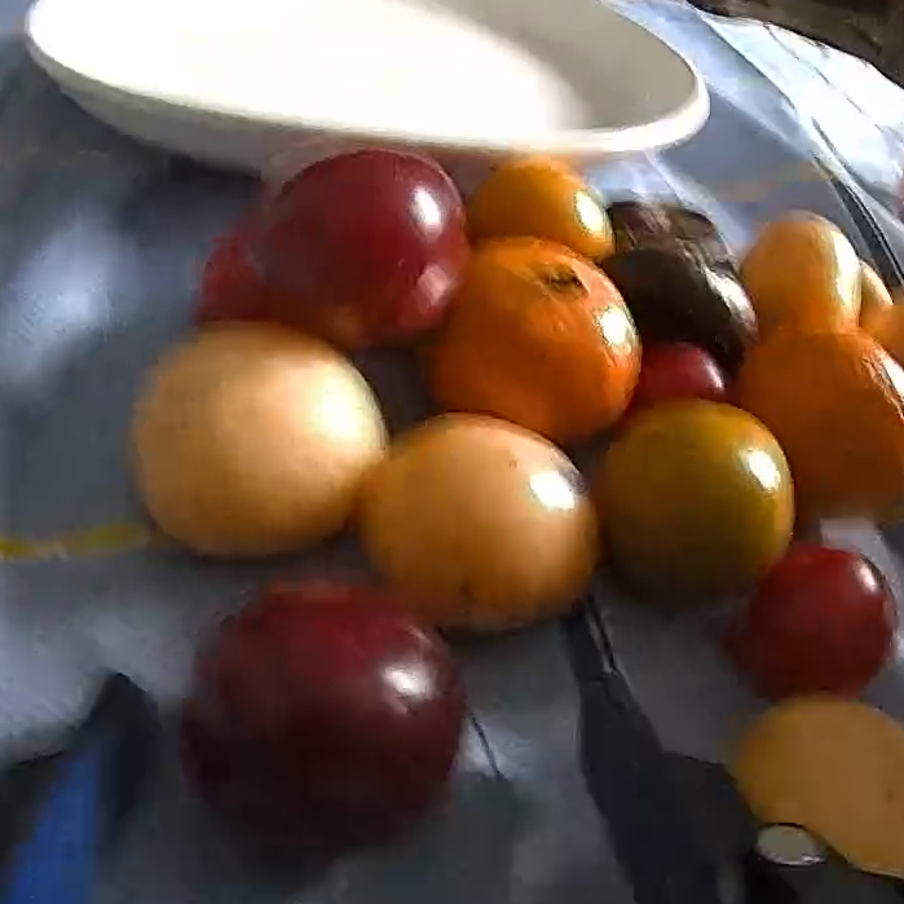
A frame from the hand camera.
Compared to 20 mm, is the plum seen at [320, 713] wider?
Yes.

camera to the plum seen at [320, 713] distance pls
About 9.9 cm.

